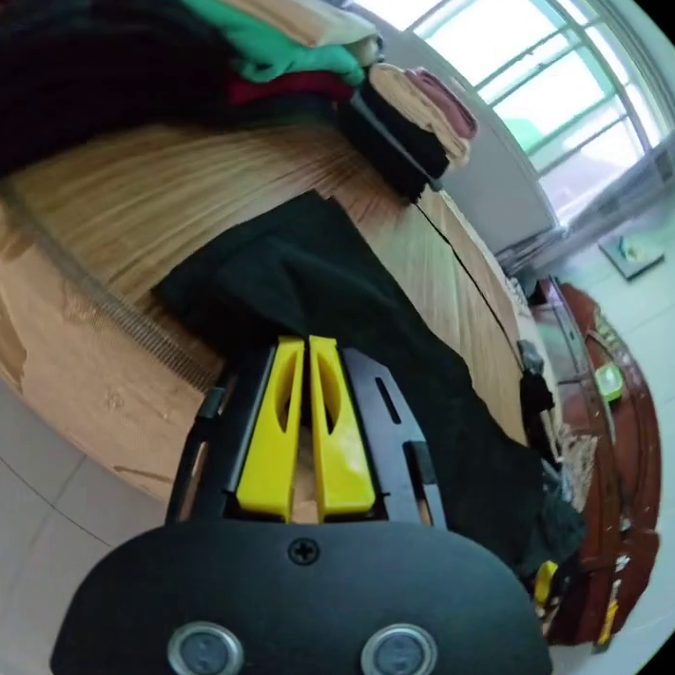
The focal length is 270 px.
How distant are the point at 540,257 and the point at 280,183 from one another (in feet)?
10.869

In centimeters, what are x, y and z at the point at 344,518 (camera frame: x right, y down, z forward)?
(0.3, 4.7, 6.1)

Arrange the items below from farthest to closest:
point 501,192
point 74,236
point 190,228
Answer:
point 501,192
point 190,228
point 74,236

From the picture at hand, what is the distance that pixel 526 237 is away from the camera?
2.515 m

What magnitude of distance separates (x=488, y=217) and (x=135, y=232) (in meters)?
3.160

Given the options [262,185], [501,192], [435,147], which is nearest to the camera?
[262,185]

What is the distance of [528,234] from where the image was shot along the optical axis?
2.485 m

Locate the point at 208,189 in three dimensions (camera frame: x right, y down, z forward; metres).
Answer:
(-0.160, -0.192, 0.288)

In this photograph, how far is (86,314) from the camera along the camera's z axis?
149 mm

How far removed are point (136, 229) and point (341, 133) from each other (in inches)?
30.44

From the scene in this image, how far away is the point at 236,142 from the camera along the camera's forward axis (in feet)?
1.230

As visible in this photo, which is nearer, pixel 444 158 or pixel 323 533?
pixel 323 533

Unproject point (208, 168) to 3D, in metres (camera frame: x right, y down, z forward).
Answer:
(-0.174, -0.239, 0.304)

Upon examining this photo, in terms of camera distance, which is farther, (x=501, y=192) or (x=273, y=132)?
(x=501, y=192)

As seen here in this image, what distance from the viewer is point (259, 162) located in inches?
15.37

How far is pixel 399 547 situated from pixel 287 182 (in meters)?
0.492

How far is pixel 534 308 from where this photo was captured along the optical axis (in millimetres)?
2230

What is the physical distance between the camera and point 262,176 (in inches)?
14.88

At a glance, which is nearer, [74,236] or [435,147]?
[74,236]

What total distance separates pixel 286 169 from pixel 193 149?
0.177m

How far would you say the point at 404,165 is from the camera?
0.710 metres

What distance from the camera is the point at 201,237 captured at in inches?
9.96

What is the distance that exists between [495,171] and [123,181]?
310.7 cm
